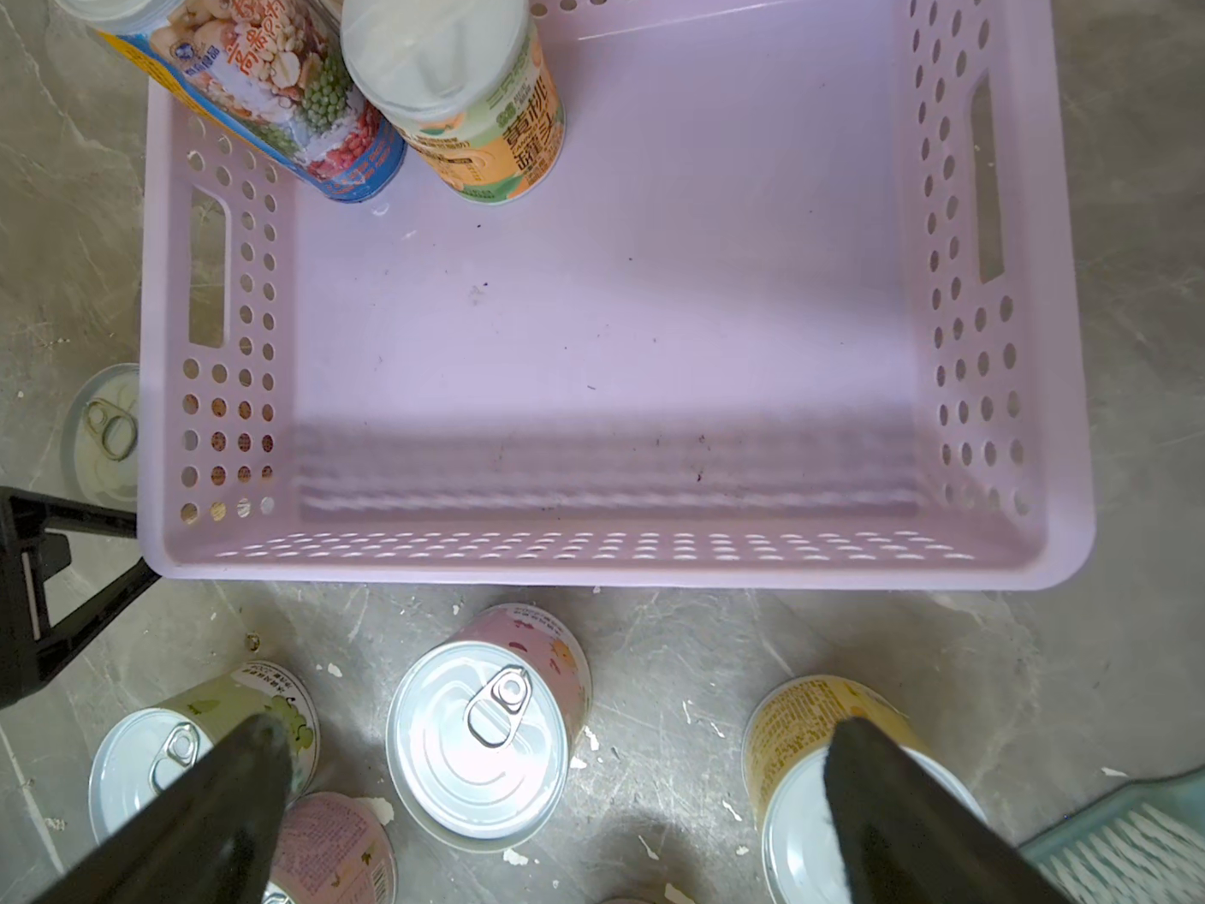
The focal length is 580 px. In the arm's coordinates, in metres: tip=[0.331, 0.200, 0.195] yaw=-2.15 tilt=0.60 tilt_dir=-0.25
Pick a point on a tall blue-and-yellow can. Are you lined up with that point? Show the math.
Tall blue-and-yellow can: at (240, 52)
Spot straight below the gripper: (629, 570)
Error right in the picture ≈ -0.135 m
Error up in the picture ≈ 0.188 m
Picture right, in the arm's axes = (cos(yaw), sin(yaw)) = (cos(-2.15), sin(-2.15)) = (-0.547, -0.837)
Picture up, in the arm's axes = (-sin(yaw), cos(yaw)) = (0.837, -0.547)
Move = error right · picture right + error up · picture up = -0.135 · (-0.547, -0.837) + 0.188 · (0.837, -0.547) = (0.231, 0.010) m
New position = tip + move = (0.331, 0.200) + (0.231, 0.010) = (0.562, 0.210) m
Distance to move = √(0.231² + 0.010²) = 0.231 m
Lined up (within 0.02 m)? 0.231 ≥ 0.02, so no
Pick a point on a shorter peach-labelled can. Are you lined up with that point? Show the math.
Shorter peach-labelled can: at (454, 52)
Spot straight below the gripper: (629, 570)
Error right in the picture ≈ -0.058 m
Error up in the picture ≈ 0.191 m
Picture right, in the arm's axes = (cos(yaw), sin(yaw)) = (cos(-2.15), sin(-2.15)) = (-0.547, -0.837)
Picture up, in the arm's axes = (-sin(yaw), cos(yaw)) = (0.837, -0.547)
Move = error right · picture right + error up · picture up = -0.058 · (-0.547, -0.837) + 0.191 · (0.837, -0.547) = (0.192, -0.056) m
New position = tip + move = (0.331, 0.200) + (0.192, -0.056) = (0.523, 0.144) m
Distance to move = √(0.192² + (-0.056)²) = 0.200 m
Lined up (within 0.02 m)? 0.200 ≥ 0.02, so no
